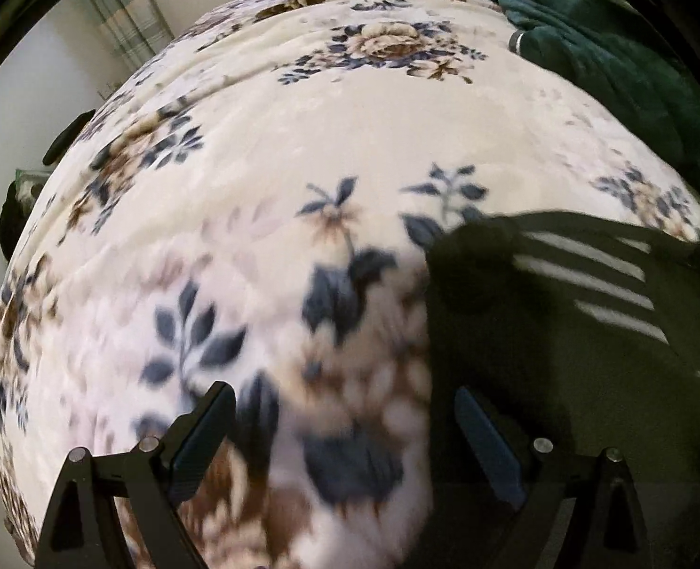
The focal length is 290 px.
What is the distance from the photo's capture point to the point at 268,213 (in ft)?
0.587

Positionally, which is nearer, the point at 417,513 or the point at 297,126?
the point at 417,513

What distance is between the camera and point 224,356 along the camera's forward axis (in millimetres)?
146

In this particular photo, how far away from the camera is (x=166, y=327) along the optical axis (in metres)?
0.155

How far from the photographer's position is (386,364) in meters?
0.136

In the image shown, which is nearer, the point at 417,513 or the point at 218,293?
the point at 417,513

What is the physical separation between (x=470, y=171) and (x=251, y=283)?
0.522 ft

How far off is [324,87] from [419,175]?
152mm

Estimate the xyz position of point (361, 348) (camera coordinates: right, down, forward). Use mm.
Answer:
(6, 32, 141)

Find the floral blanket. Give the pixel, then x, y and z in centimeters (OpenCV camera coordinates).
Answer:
(292, 147), at (-4.3, -10.7, 20.3)

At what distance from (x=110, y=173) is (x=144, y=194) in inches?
3.97

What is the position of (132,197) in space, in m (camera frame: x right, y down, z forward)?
(-0.203, -0.085, 0.207)

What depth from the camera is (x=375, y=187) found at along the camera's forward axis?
0.177 meters

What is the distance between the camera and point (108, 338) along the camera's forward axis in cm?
15.5

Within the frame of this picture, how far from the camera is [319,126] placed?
0.686 ft

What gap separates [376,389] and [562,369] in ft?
0.317

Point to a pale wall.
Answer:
(20, 100)

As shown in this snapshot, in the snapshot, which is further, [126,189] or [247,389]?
[126,189]

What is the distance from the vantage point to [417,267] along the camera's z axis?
0.153 metres
